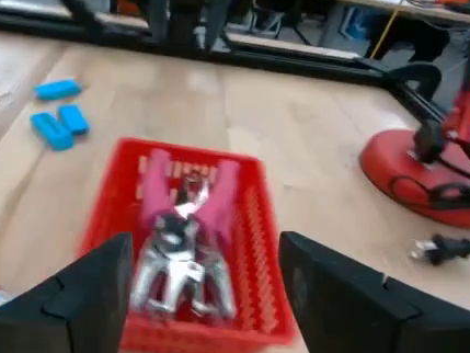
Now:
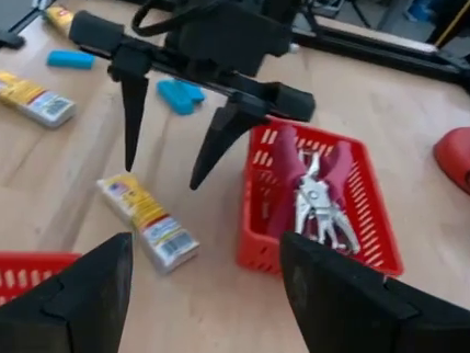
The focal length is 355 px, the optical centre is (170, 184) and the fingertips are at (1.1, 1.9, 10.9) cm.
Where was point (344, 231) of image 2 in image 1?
[217, 285]
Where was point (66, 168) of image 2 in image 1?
out of view
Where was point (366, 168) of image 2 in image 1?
[260, 191]
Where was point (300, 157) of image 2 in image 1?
[185, 185]
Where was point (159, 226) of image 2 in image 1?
out of view
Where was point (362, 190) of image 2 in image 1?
[259, 219]
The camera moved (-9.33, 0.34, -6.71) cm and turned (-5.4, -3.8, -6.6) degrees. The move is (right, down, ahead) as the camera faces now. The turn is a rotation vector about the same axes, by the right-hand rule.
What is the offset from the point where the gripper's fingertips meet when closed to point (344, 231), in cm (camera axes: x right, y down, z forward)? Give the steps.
In image 1: (217, 285)
Lens distortion: small
Corrected for the turn = (217, 285) rotated by (5.4, 3.8, 6.6) degrees = (230, 257)
Disparity in x = 230 - 344 = -114 px
Pixels from centre = 230 - 170 = 60 px
Depth = (focal length × move right - pixels from centre × move ahead) / disparity = (355 × (-9.33) - 60 × (-6.71)) / (-114) = (-3312.15 - (-402.6)) / (-114) = -2909.55 / (-114) = 25.5 cm
Right of the camera = (x - centre x) × depth / focal length = (344 - 170) × 25.5 / 355 = 12.5 cm
Down from the camera = (y - centre y) × depth / focal length = (231 - 184) × 25.5 / 355 = 3.4 cm
From the fingertips = (right, down, depth) - fingertips = (12.5, 3.4, 25.5) - (1.1, 1.9, 10.9) = (11.4, 1.5, 14.6) cm
Is that point where the fingertips would close? no
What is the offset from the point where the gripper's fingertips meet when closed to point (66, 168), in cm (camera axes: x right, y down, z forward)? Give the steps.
In image 1: out of view, so can't triangulate
Depth ≈ 32.3 cm
Right of the camera = (x - centre x) × depth / focal length = (66 - 170) × 32.3 / 355 = -9.5 cm
Down from the camera = (y - centre y) × depth / focal length = (168 - 184) × 32.3 / 355 = -1.5 cm
From the fingertips = (right, down, depth) - fingertips = (-9.5, -1.5, 32.3) - (1.1, 1.9, 10.9) = (-10.6, -3.4, 21.4) cm
Is that point where the fingertips would close? no
